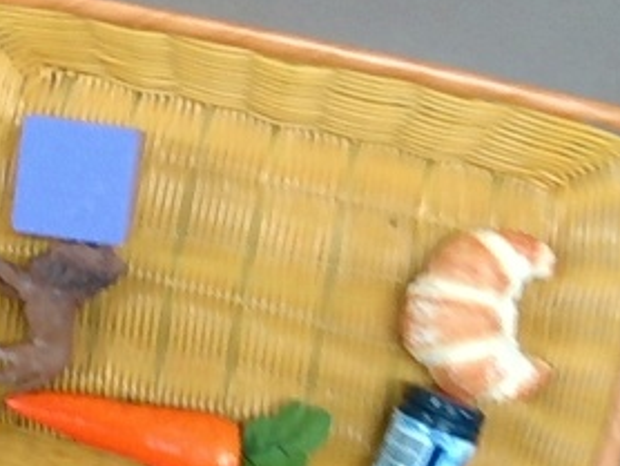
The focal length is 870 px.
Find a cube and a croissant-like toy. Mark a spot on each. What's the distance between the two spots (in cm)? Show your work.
Cube: pixel (74, 175), depth ≈ 44.8 cm
Croissant-like toy: pixel (462, 304), depth ≈ 46.5 cm
Offset across the image ≈ 21.7 cm
Depth offset = 46.5 - 44.8 = 1.7 cm
Total distance = sqrt(offset across the image^2 + depth offset^2) = sqrt(21.7^2 + 1.7^2) = 21.8 cm
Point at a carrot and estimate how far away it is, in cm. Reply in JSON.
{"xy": [259, 455], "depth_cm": 49.6}
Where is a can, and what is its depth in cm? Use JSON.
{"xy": [431, 433], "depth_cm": 47.4}
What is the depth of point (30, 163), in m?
0.45
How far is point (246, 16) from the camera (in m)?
0.51
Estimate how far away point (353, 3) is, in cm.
50.2
